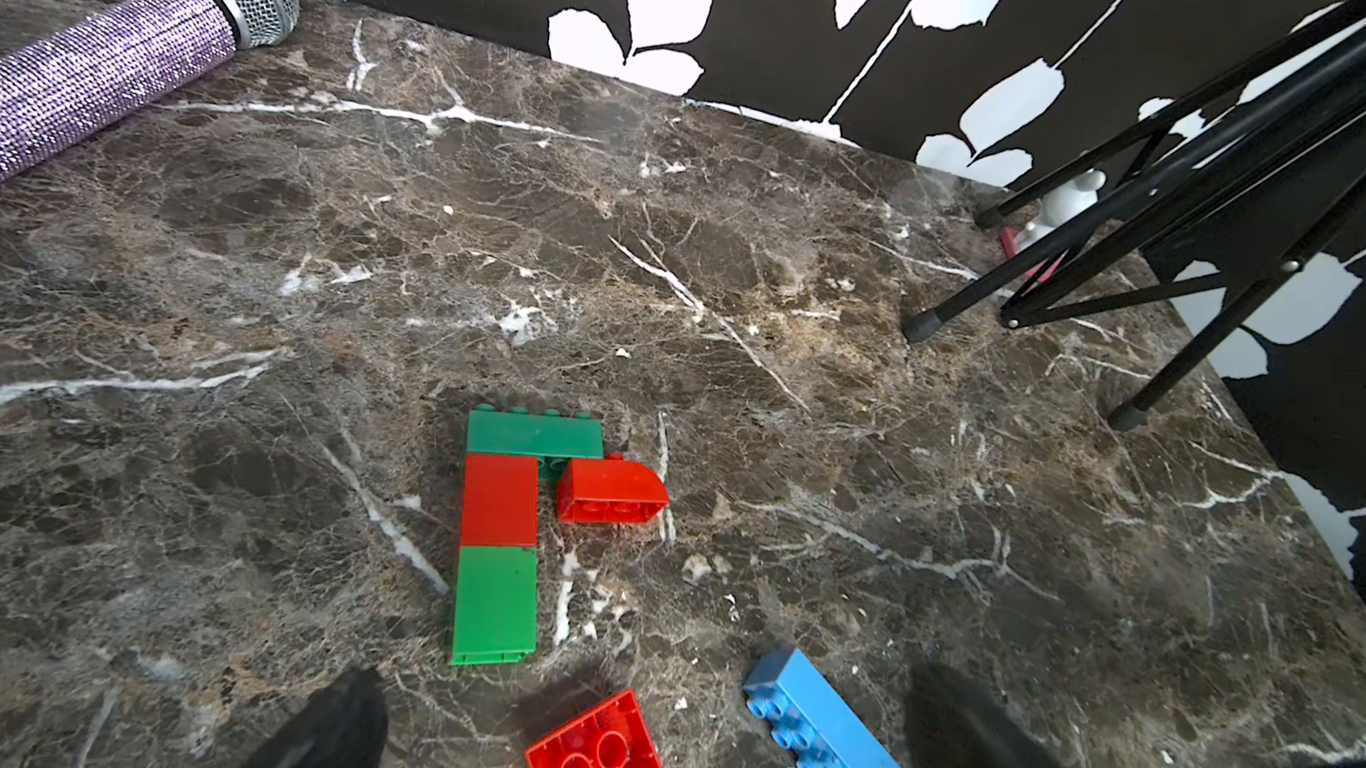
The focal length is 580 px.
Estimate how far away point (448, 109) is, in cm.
40.0
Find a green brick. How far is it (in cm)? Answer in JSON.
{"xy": [498, 568], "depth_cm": 23.6}
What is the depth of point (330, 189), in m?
0.336
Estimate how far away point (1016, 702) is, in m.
0.325
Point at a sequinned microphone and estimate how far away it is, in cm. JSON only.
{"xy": [251, 9], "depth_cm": 33.8}
